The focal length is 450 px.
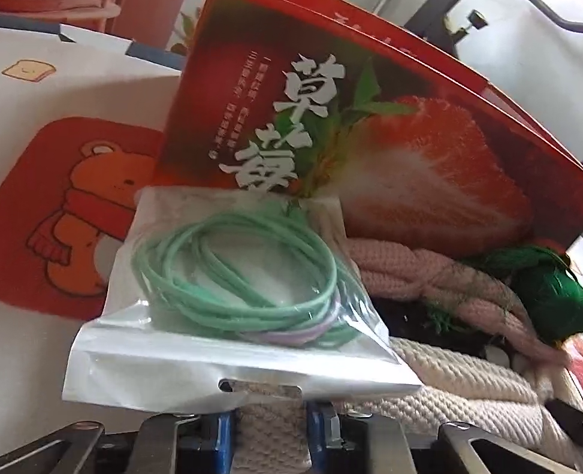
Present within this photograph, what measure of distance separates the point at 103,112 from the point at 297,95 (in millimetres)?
169

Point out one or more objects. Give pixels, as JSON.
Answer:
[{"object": "cream cloth", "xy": [458, 388]}]

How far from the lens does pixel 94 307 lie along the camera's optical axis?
180 millimetres

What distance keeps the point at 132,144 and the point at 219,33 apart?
12.5 cm

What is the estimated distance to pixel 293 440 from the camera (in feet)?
0.408

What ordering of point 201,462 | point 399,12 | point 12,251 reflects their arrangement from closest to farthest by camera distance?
point 201,462 → point 12,251 → point 399,12

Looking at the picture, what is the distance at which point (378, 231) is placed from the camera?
0.913 ft

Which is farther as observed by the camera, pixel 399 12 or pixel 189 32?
pixel 399 12

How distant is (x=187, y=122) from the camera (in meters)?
0.222

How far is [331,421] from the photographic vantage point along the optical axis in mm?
106

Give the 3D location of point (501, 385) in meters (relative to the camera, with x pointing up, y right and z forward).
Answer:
(-0.072, 0.108, 0.201)

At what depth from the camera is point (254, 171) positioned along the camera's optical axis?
0.245 m

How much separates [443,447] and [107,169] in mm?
242

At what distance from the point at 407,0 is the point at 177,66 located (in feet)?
4.065

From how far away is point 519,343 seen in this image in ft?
0.776

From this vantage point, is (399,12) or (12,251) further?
(399,12)

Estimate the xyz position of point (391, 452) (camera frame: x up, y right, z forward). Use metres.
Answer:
(-0.042, 0.020, 0.080)

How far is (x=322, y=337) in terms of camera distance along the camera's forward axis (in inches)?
6.17
